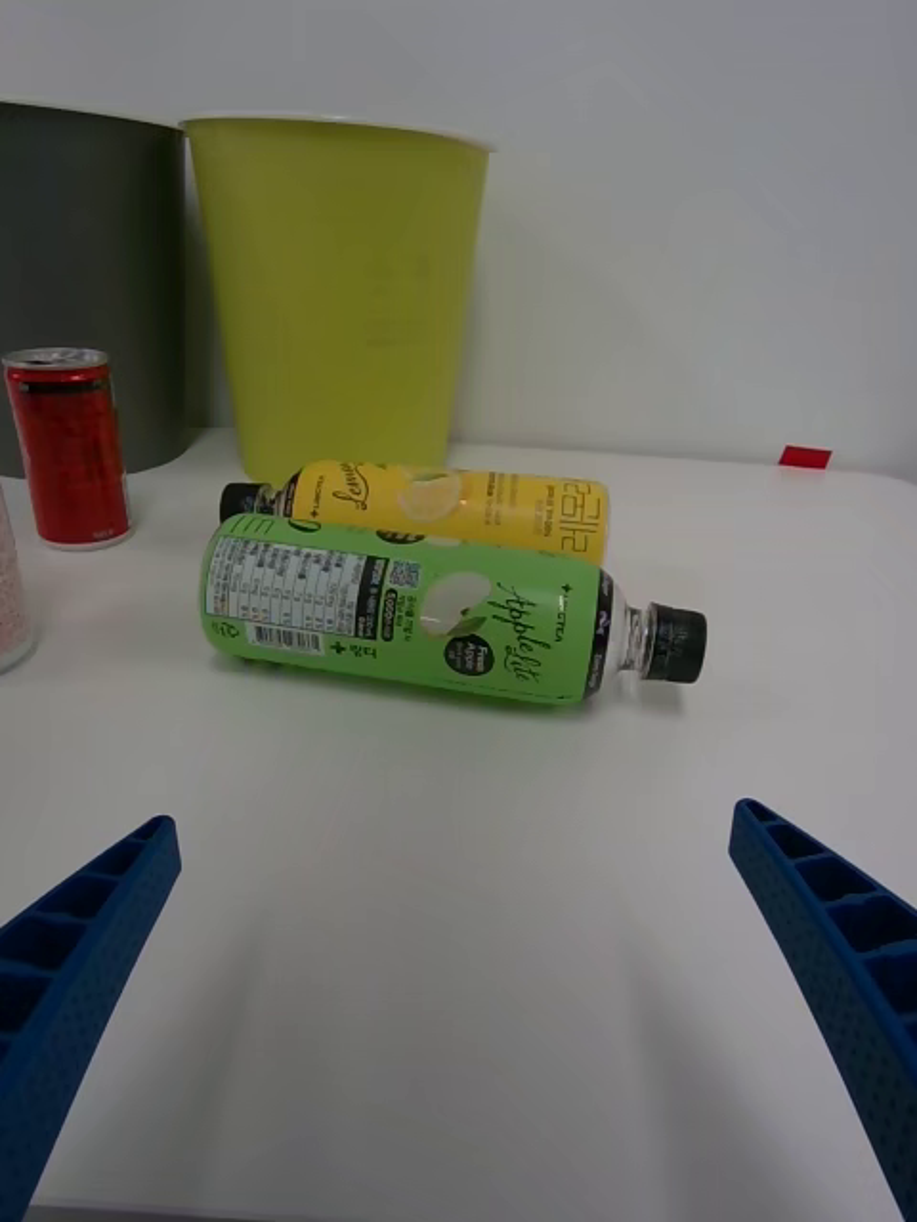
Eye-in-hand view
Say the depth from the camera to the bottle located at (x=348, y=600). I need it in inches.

11.6 in.

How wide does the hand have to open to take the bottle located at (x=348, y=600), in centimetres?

5.9 cm.

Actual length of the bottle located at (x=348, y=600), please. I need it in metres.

0.203 m.

